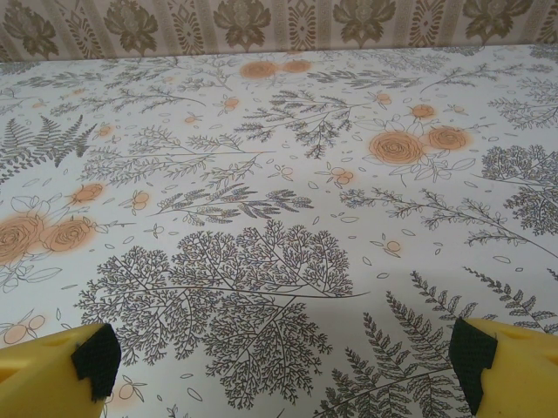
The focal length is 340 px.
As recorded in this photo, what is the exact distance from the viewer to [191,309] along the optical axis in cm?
18.5

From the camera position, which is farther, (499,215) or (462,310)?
(499,215)

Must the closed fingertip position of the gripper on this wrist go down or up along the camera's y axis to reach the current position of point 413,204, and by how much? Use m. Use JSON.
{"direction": "up", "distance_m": 0.039}

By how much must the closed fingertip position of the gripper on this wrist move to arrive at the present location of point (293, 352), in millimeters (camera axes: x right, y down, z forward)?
(5, 35, 73)

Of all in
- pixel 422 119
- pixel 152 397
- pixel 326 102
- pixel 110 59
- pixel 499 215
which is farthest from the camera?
pixel 110 59

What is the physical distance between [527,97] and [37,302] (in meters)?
0.398

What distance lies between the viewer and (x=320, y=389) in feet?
0.505

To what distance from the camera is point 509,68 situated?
32.4 centimetres

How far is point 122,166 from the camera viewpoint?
271mm

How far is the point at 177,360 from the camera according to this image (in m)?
0.167

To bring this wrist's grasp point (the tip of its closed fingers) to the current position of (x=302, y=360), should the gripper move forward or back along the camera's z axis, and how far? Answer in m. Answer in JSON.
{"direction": "forward", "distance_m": 0.070}

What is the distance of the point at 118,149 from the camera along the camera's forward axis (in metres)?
0.287

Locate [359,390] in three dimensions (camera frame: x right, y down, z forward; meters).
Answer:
(0.035, 0.082, 0.152)

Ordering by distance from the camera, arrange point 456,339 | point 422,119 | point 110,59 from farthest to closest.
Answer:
1. point 110,59
2. point 422,119
3. point 456,339

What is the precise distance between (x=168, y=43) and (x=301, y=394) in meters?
0.435

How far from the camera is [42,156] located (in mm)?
290

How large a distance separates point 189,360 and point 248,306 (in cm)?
3.9

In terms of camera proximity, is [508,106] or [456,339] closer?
[456,339]

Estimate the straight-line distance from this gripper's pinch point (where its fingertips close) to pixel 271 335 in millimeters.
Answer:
84

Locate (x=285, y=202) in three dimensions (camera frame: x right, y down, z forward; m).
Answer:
(0.003, -0.004, 0.232)

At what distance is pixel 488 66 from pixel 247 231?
29.4 centimetres

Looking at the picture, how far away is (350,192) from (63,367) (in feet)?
0.629

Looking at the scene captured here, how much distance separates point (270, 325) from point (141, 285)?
8.1 centimetres

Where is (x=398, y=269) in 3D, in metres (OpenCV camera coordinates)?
(0.066, 0.034, 0.191)

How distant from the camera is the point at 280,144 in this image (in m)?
0.273

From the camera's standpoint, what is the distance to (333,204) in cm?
22.7

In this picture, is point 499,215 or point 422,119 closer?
point 499,215
